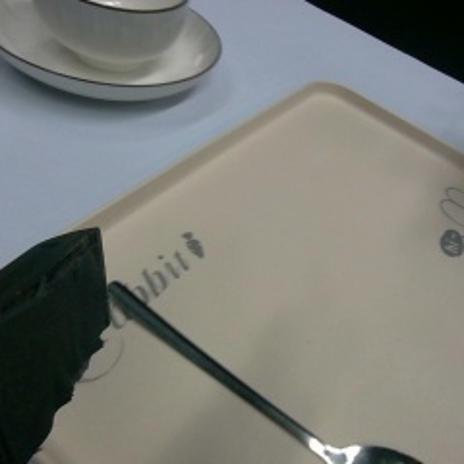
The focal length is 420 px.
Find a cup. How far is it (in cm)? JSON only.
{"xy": [118, 33], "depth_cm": 28.2}
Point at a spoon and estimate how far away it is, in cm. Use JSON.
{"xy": [138, 314], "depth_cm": 20.5}
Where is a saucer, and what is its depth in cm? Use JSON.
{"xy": [10, 24], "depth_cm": 31.6}
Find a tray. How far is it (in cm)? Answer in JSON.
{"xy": [319, 246], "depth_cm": 27.2}
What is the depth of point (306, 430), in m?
0.189
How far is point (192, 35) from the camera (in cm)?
37.6
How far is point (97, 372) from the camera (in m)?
0.181
